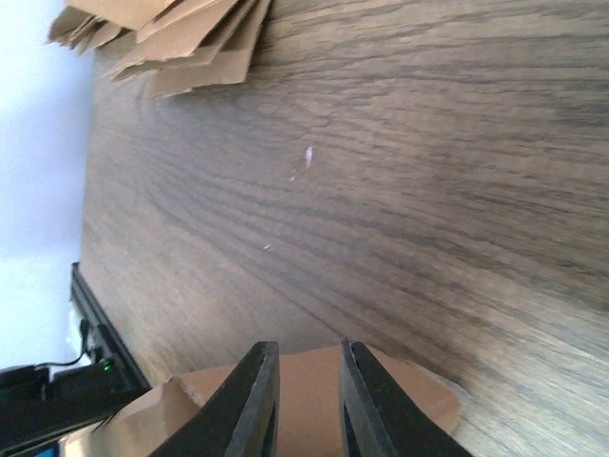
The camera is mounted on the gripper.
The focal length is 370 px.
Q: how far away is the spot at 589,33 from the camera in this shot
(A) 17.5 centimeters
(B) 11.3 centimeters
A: (B)
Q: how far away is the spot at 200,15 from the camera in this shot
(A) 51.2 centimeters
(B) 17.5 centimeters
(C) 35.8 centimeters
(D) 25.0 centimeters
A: (D)
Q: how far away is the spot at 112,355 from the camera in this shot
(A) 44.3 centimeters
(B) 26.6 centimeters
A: (A)
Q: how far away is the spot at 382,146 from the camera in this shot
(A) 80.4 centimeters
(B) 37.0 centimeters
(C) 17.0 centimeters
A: (C)
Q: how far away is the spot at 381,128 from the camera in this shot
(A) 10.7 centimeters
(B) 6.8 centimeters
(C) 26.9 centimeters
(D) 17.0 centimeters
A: (D)
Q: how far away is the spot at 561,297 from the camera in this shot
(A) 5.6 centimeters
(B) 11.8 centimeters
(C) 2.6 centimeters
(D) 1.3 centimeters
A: (B)
